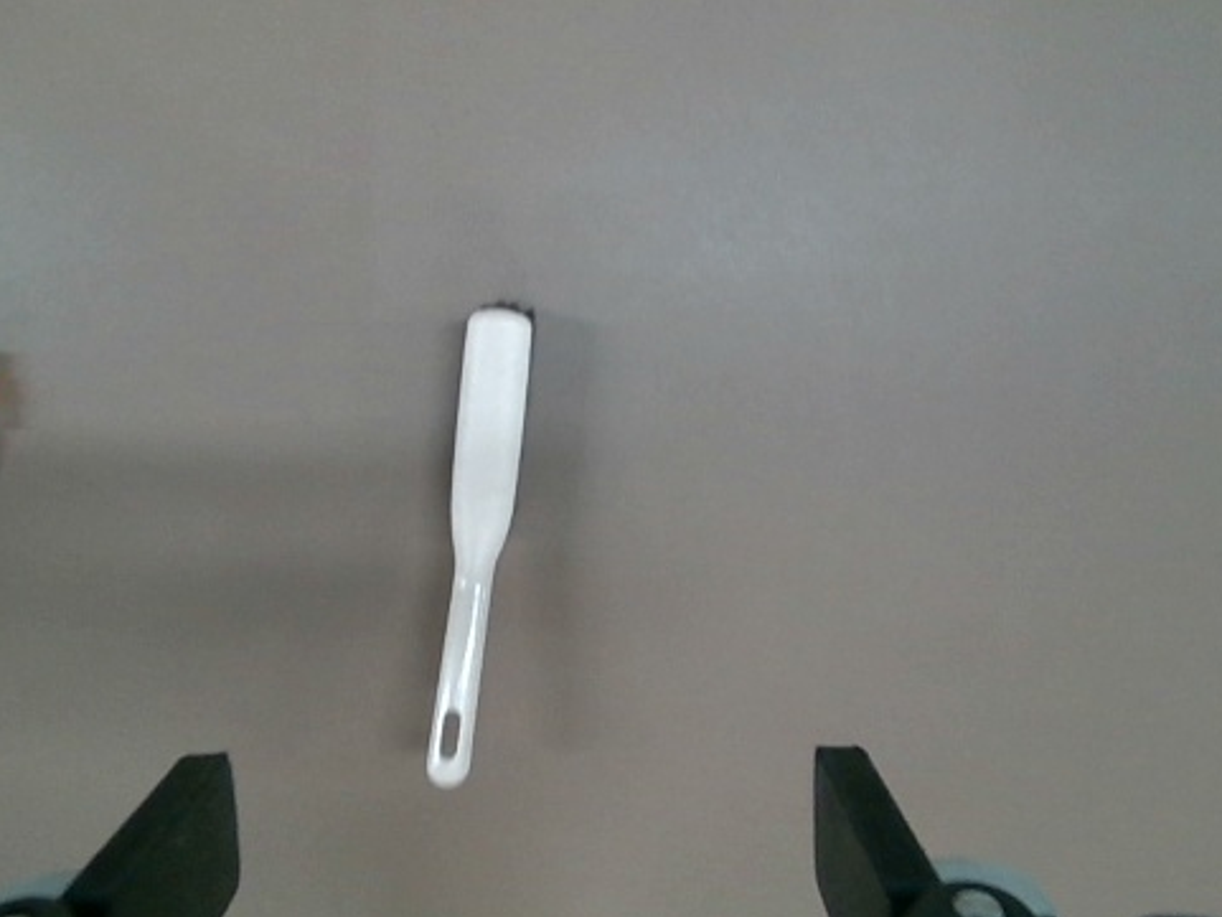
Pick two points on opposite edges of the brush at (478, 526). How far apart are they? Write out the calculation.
Actual span ≈ 28.3 cm
Opposite edges: (451, 789), (502, 309)
Apparent span = √((502 − 451)² + (789 − 309)²) = 483 px
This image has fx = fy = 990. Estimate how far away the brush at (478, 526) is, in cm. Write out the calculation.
Depth = focal length × actual span ÷ apparent span = 990 × 28.3 ÷ 483 = 58.0 cm
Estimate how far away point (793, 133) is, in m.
0.607
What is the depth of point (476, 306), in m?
0.619
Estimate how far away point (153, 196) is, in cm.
61.3
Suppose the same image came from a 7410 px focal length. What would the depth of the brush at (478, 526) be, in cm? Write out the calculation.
Depth = focal length × actual span ÷ apparent span = 7410 × 28.3 ÷ 483 = 434.2 cm
